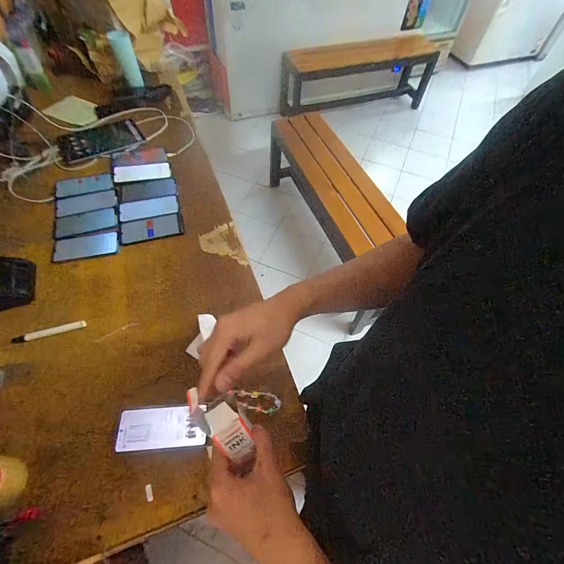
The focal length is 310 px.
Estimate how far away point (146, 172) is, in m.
0.955
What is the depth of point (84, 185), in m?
0.925
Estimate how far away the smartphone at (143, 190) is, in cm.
92.3
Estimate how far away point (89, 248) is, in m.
0.805
